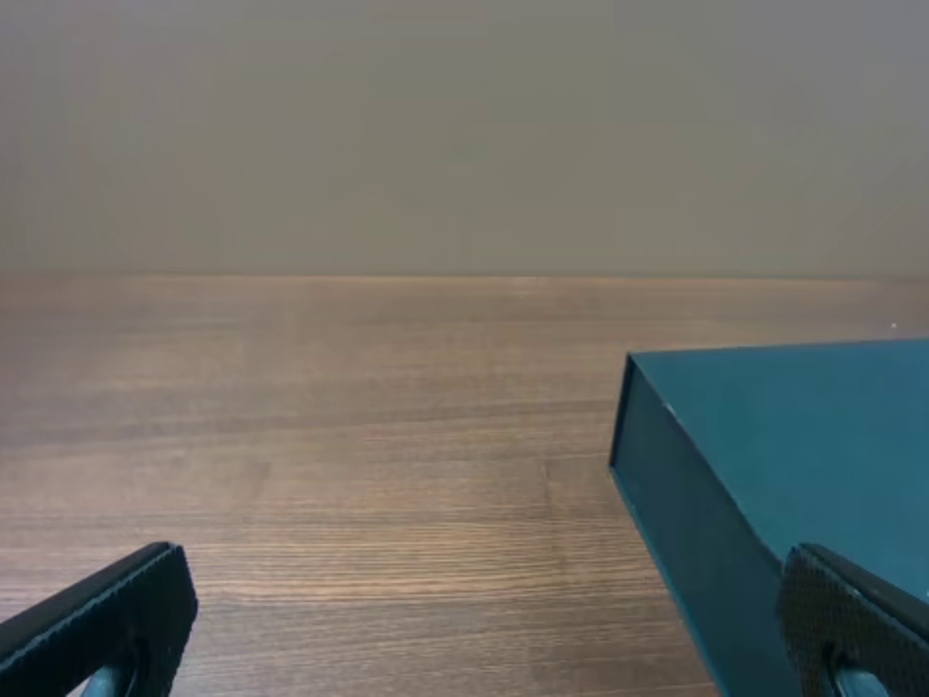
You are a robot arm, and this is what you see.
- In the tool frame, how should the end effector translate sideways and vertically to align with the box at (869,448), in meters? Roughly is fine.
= 0.17 right, 0.09 down
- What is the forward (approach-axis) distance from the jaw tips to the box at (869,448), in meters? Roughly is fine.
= 0.16
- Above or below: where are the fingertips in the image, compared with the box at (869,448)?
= below
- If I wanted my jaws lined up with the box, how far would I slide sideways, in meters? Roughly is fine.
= 0.17 right
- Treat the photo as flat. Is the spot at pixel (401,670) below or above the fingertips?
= below
